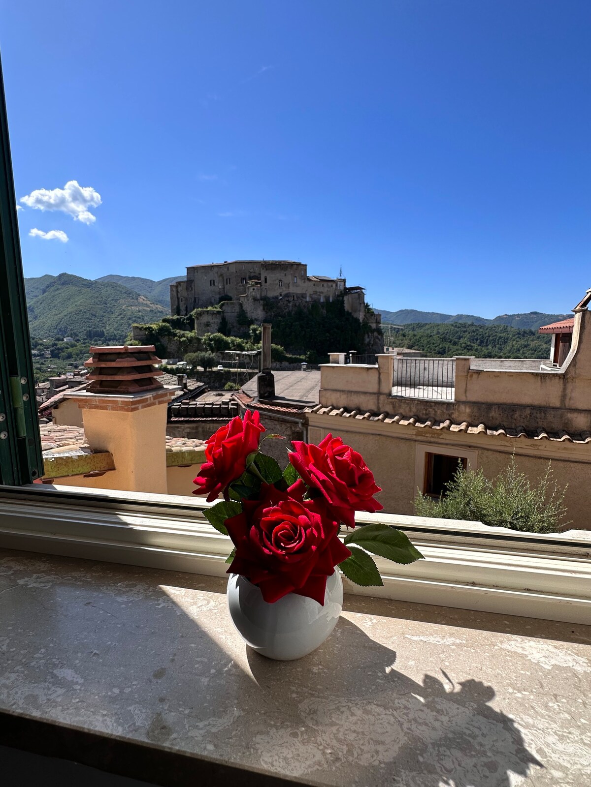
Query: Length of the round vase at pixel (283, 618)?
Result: 114 mm
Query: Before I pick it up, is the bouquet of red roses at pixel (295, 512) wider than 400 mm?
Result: no
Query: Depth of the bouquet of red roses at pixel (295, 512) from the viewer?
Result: 502 mm
